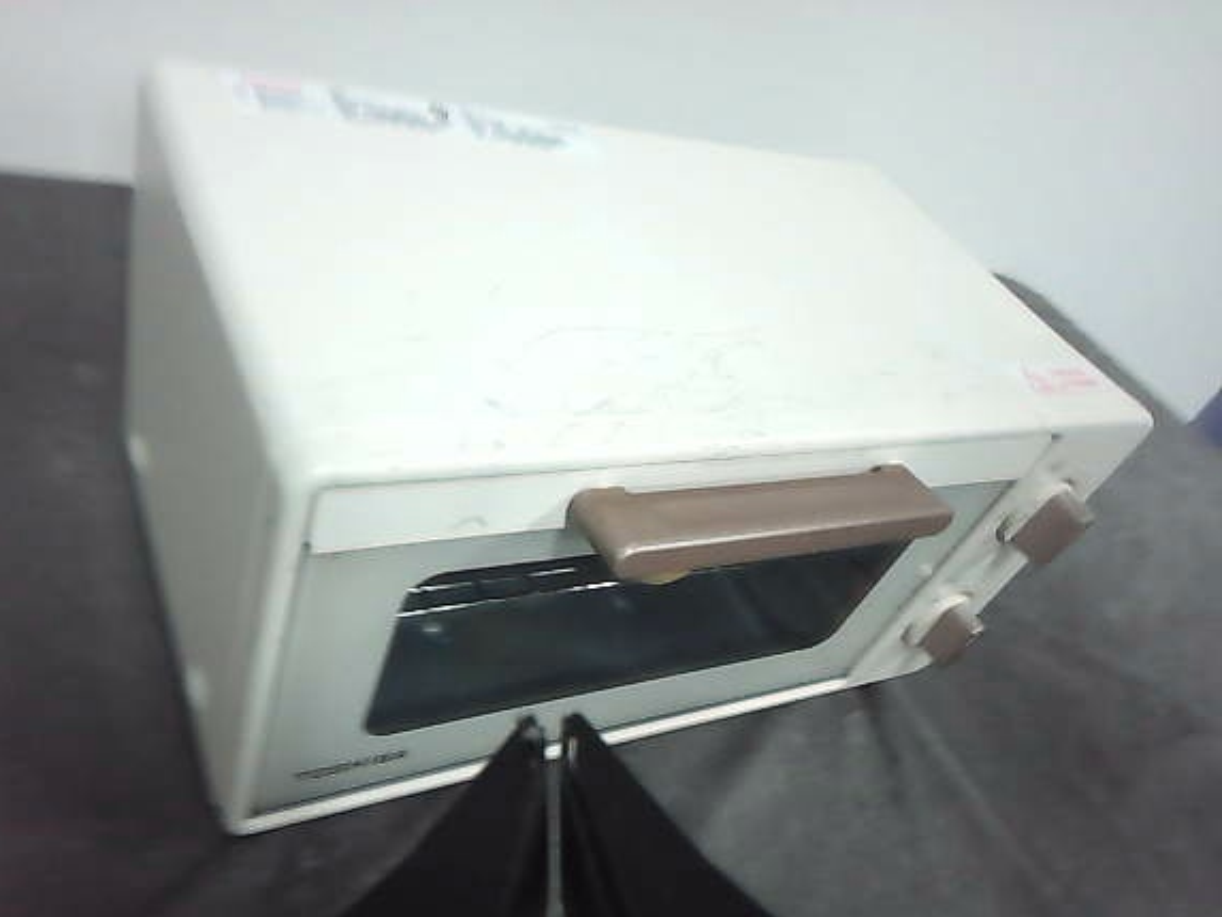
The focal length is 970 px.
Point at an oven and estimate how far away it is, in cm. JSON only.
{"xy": [583, 363], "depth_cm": 29.8}
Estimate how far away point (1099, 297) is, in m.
1.18
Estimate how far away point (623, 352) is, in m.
0.31
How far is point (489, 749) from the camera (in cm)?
38.2
